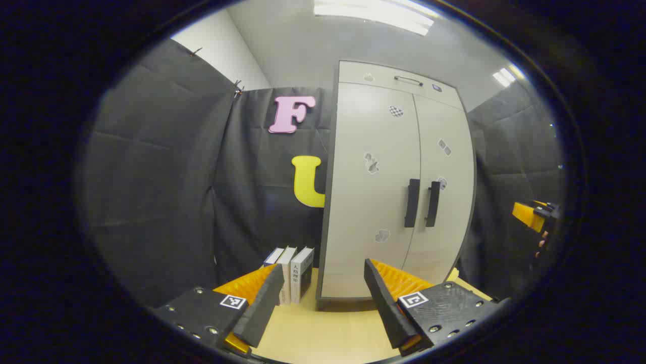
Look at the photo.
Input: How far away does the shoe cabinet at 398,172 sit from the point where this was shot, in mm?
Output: 440
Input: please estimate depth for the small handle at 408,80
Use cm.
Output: 46.4
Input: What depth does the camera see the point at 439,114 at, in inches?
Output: 18.0
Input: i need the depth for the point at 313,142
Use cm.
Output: 106.6
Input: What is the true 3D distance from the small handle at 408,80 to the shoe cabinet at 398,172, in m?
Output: 0.466
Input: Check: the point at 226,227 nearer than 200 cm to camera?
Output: Yes.
